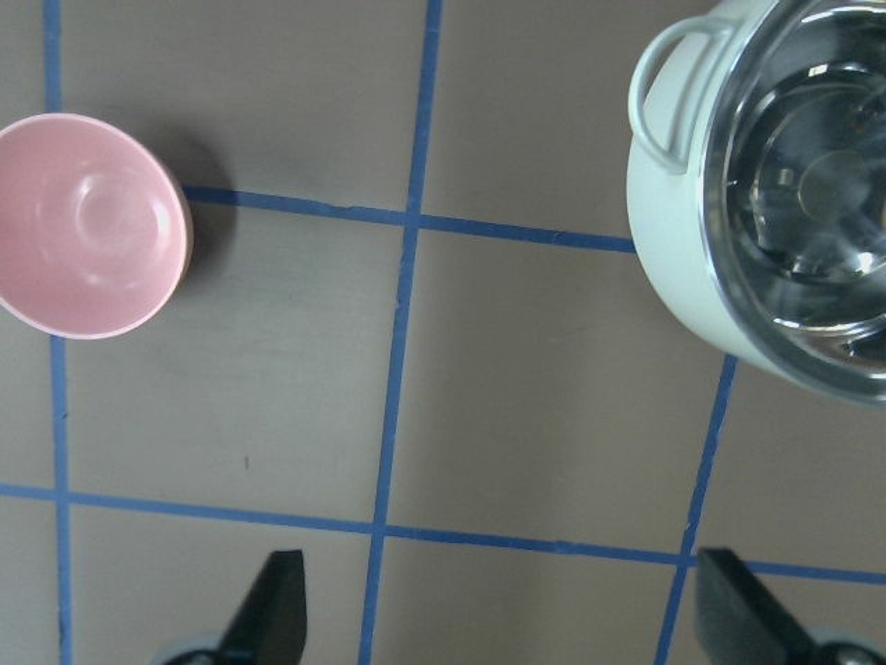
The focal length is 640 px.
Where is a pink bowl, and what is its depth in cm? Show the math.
Position in the image: (93, 211)
Opposite edges: (96, 119), (96, 337)
Size in pixels = 337 - 119 = 218 px
True size: about 13.1 cm
Distance = focal length * true size / size in pixels = 640 * 13.1 / 218 = 38.5 cm
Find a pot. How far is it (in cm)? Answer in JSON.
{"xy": [757, 160], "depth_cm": 38.8}
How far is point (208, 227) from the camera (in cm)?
43.9
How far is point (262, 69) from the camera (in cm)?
41.6
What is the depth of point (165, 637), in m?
0.52
